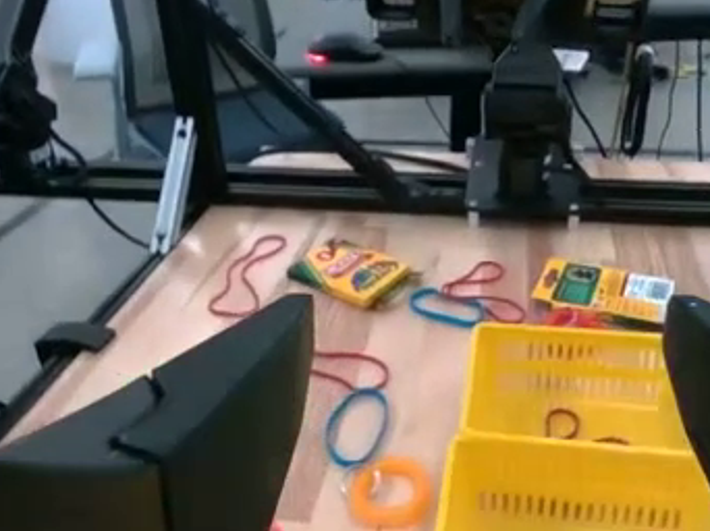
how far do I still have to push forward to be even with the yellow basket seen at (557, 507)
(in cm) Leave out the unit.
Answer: 21.4
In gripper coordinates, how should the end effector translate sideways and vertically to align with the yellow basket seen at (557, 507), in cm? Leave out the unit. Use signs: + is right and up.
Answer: [+6.6, -24.9]
